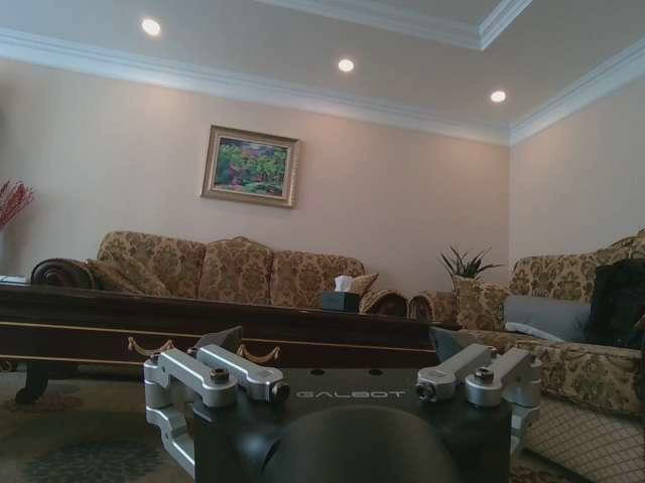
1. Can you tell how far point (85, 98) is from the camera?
The camera is 3.23 m from point (85, 98).
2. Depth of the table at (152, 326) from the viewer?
The camera is 1.16 m from the table at (152, 326).
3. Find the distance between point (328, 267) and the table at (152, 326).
Just about 2.04 m.
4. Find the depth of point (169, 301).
1.15 m, roughly.
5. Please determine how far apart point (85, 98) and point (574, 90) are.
Close to 4.06 m.
